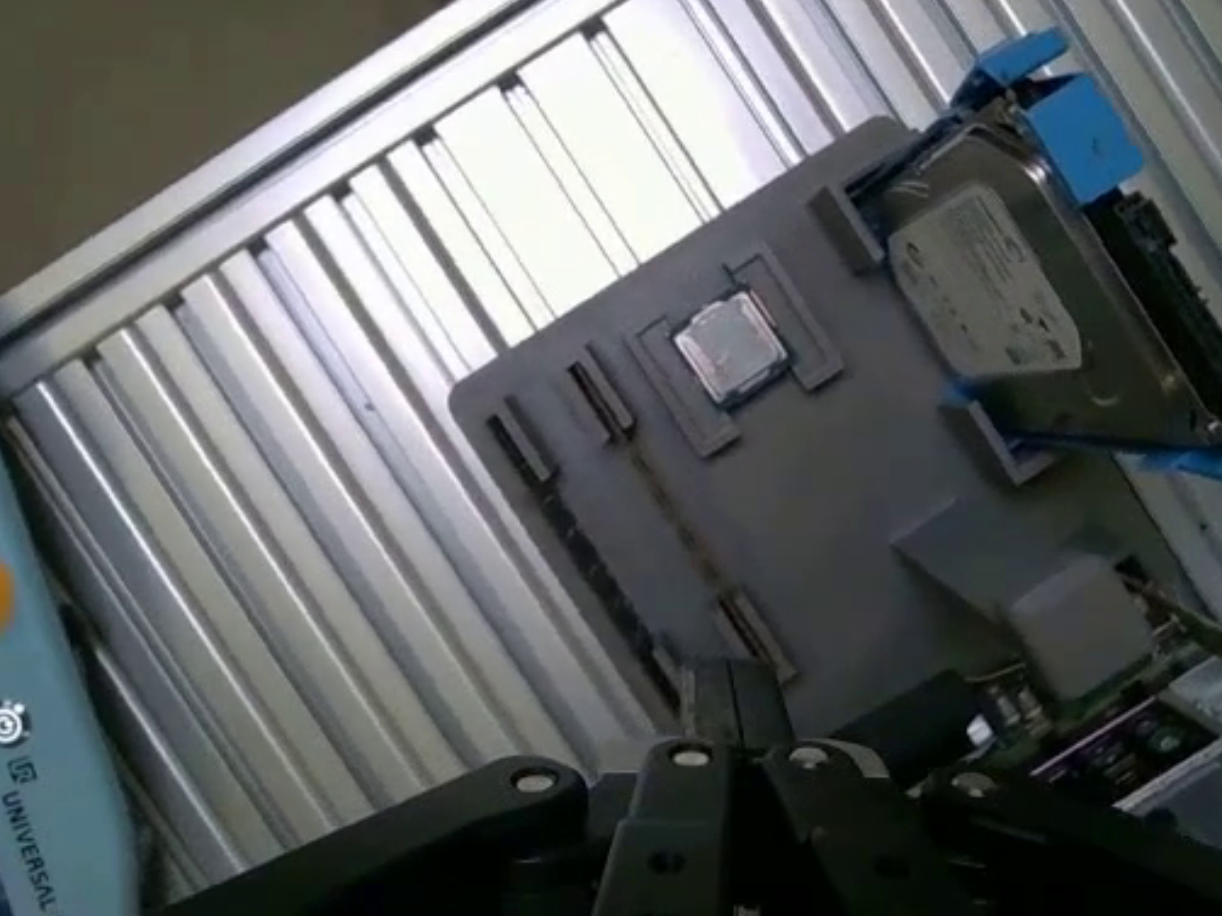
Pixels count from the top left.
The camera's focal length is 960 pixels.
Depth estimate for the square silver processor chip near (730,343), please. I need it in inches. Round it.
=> About 14 in.
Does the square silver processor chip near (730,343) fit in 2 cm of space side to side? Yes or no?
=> No.
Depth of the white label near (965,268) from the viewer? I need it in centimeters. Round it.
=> About 30 cm.
